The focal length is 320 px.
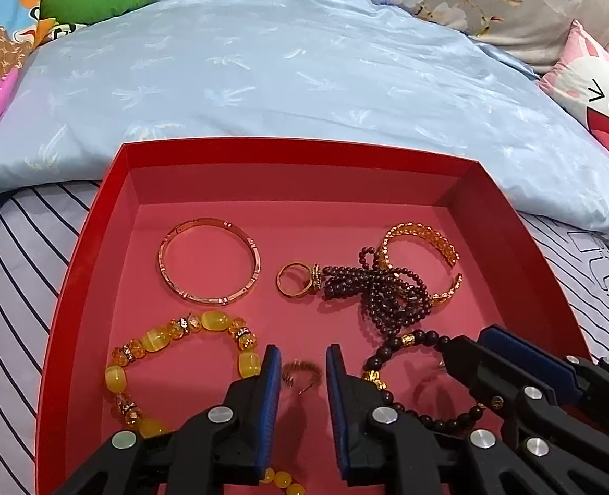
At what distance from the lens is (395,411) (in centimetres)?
7.4

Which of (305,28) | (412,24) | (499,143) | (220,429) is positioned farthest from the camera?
(412,24)

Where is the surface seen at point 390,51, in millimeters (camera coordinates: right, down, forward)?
(129, -297, 407)

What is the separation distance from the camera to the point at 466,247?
211 mm

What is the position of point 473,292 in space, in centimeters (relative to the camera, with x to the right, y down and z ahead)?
(11.0, 2.8, 18.6)

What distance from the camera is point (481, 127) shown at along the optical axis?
0.287m

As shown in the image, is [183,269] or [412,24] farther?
[412,24]

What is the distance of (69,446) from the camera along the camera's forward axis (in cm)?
7.6

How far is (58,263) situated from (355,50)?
16.39 inches

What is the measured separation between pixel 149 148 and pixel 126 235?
2.06 inches

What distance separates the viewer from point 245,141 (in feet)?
0.572

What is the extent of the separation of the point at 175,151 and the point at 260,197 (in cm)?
6.2

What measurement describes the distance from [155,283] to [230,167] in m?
0.080

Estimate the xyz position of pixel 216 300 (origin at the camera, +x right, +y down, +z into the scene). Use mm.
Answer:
(-44, 26, 155)

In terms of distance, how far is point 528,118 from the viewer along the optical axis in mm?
390

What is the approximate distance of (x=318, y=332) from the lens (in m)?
0.156

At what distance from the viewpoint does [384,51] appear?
400 millimetres

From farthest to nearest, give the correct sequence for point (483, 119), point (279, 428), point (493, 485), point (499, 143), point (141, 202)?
point (483, 119)
point (499, 143)
point (141, 202)
point (279, 428)
point (493, 485)

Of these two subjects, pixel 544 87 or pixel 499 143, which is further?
pixel 544 87

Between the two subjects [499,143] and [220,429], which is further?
[499,143]

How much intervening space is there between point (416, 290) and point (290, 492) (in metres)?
0.120

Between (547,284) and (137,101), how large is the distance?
308mm

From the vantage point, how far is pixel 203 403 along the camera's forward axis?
0.405ft
